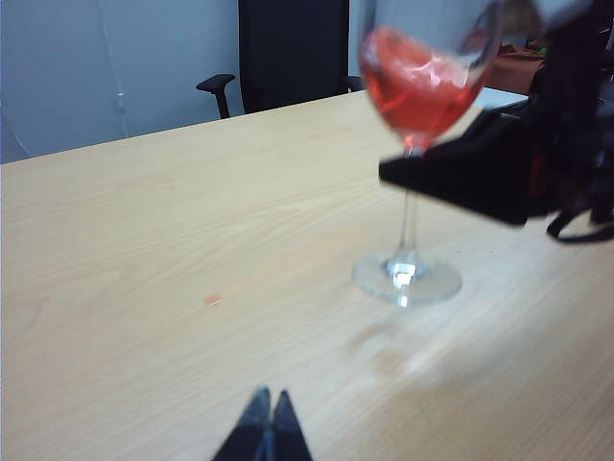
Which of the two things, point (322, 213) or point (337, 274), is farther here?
point (322, 213)

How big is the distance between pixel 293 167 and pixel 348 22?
136.3 centimetres

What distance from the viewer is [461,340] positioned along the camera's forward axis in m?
0.312

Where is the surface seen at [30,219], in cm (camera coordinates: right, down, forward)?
(-30.9, -1.3, 47.5)

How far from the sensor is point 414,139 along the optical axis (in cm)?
24.9

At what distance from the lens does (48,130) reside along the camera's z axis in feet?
5.391

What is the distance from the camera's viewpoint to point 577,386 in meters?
0.276

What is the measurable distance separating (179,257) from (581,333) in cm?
33.5

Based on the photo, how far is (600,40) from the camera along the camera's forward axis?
0.211 metres

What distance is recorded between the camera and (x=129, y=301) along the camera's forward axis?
1.164 feet

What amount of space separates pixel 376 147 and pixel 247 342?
424 mm

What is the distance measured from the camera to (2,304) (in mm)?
353

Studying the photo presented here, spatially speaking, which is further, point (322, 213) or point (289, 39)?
point (289, 39)

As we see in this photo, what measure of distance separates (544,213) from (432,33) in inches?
4.58

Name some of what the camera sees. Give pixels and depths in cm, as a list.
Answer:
- office chair (289, 53): 177.8 cm

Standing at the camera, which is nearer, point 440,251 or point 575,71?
point 575,71

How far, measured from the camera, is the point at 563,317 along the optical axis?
330 mm

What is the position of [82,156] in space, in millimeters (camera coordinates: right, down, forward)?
(-340, -111, 642)
